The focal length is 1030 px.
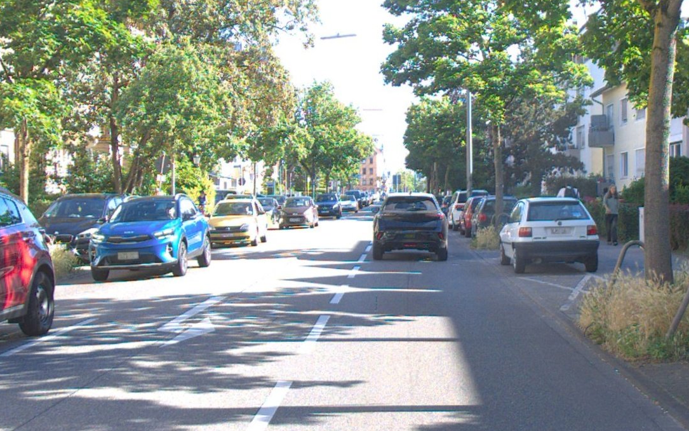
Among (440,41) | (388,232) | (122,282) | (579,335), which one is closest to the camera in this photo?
(579,335)

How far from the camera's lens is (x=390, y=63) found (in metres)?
30.8

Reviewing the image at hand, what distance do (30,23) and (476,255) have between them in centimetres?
1179

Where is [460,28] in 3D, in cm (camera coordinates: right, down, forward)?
(307, -475, 2705)

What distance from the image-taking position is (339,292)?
52.3ft

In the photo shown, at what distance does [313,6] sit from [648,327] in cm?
3670

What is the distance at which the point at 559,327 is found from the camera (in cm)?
1205

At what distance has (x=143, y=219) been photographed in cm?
2070

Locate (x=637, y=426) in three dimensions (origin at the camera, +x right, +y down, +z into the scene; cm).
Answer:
(198, 136, 683)

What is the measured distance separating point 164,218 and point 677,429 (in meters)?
15.1

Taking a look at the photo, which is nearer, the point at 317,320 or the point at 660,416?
the point at 660,416

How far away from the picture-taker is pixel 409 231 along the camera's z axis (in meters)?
23.3

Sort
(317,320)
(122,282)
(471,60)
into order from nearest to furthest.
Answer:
1. (317,320)
2. (122,282)
3. (471,60)

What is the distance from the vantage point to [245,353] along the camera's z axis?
9924 mm

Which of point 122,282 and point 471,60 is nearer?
point 122,282

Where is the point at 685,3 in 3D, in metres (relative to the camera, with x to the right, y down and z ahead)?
(3.74, -2.21, 10.98)

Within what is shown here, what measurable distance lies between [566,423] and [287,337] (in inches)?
177

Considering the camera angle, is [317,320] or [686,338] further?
[317,320]

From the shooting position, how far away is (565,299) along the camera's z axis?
1510 centimetres

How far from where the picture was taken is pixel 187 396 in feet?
25.5

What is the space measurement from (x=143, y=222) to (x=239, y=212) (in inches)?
579

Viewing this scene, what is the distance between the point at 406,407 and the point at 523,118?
56090 millimetres

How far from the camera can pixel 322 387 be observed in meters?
8.18
